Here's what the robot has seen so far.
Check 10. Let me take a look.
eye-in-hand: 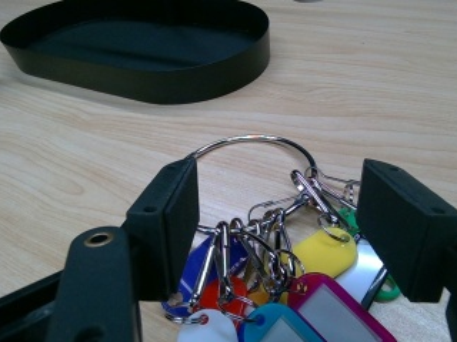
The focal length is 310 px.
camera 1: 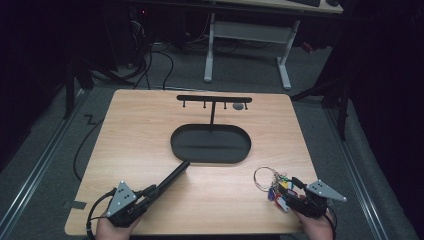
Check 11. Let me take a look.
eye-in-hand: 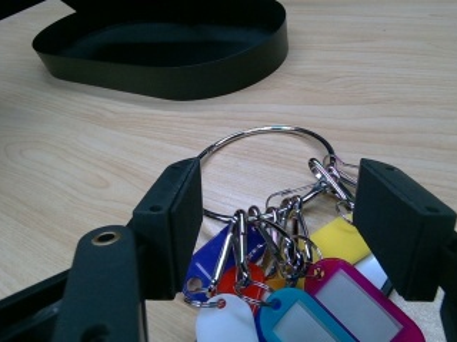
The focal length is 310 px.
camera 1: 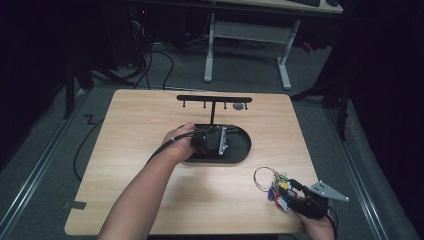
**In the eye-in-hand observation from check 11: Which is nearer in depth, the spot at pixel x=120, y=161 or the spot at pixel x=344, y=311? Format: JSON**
{"estimate": "spot at pixel x=344, y=311"}

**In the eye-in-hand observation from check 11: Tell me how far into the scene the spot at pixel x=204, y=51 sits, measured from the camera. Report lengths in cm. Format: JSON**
{"estimate_cm": 32.2}

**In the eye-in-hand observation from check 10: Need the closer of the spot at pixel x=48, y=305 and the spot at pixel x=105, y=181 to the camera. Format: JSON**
{"estimate": "spot at pixel x=48, y=305"}

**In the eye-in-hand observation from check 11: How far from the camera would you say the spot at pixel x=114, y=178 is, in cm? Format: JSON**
{"estimate_cm": 20.9}

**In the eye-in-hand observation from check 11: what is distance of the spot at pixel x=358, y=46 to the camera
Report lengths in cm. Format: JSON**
{"estimate_cm": 27.1}

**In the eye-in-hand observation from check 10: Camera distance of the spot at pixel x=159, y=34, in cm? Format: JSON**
{"estimate_cm": 36.1}

